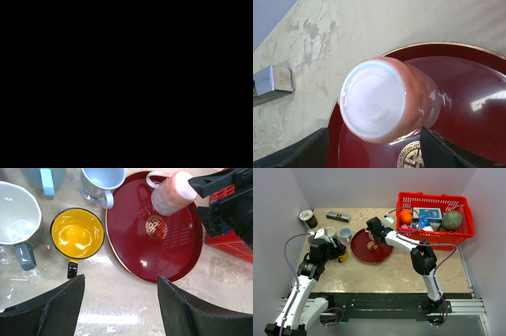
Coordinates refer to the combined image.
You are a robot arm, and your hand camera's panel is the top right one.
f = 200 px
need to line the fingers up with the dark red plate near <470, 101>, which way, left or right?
It's right for the dark red plate near <470, 101>.
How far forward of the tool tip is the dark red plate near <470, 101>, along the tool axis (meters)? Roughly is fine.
The dark red plate near <470, 101> is 0.06 m ahead.
